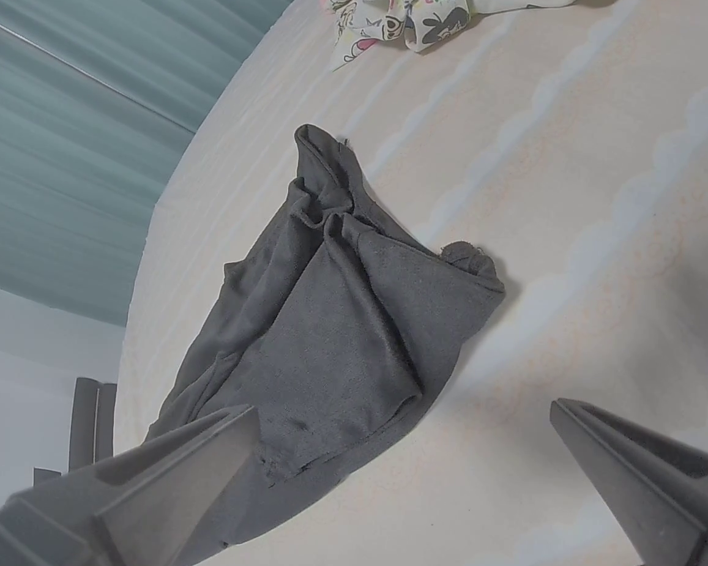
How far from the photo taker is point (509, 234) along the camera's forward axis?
132mm

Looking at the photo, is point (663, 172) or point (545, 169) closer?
point (663, 172)

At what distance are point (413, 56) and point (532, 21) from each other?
10.8 cm

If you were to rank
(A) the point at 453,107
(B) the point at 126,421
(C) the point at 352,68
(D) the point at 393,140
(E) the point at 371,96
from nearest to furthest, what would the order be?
(A) the point at 453,107
(D) the point at 393,140
(E) the point at 371,96
(C) the point at 352,68
(B) the point at 126,421

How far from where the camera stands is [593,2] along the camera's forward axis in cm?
11.6

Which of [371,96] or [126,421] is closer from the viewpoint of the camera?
[371,96]

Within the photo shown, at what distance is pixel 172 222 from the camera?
76.7cm

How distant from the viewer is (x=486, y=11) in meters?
0.175

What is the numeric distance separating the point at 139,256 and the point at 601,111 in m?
2.315

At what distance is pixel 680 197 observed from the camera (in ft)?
0.257

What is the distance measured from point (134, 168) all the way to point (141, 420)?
1.495m

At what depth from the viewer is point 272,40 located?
30.42 inches

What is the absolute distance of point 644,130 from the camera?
0.301 feet

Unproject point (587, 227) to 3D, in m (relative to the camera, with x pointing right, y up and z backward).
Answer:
(0.094, 0.021, -0.106)

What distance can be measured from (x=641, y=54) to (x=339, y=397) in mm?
239

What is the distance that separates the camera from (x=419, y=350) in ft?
0.470

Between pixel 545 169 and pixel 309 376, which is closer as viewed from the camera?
pixel 545 169

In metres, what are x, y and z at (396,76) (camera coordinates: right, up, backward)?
(0.033, 0.177, -0.237)

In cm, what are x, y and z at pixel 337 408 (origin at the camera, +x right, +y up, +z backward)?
(-0.9, -6.6, -16.3)

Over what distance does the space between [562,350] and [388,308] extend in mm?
82

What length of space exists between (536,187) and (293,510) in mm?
227

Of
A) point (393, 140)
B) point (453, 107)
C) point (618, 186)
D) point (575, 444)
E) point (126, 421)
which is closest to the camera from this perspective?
point (575, 444)

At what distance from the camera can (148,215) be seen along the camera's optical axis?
1701 millimetres
